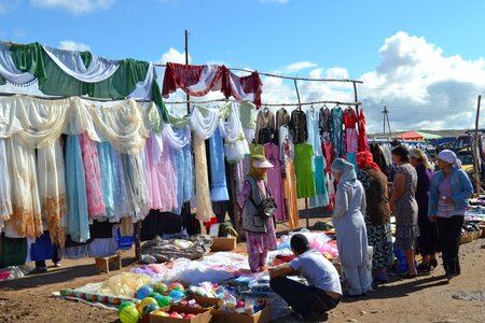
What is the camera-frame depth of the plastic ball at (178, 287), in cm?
597.7
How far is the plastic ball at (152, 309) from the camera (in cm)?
505.1
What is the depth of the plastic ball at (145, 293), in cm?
587.5
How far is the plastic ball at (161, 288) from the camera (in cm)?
600.6
